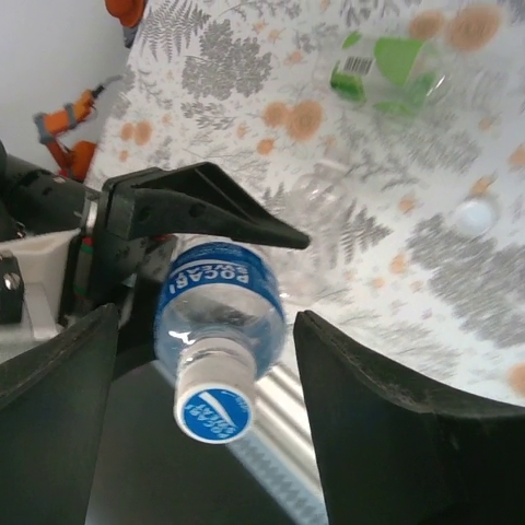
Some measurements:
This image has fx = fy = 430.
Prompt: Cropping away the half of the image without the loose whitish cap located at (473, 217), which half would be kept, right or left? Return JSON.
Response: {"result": "right"}

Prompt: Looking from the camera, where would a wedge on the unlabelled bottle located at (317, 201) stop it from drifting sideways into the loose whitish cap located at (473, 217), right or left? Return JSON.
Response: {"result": "right"}

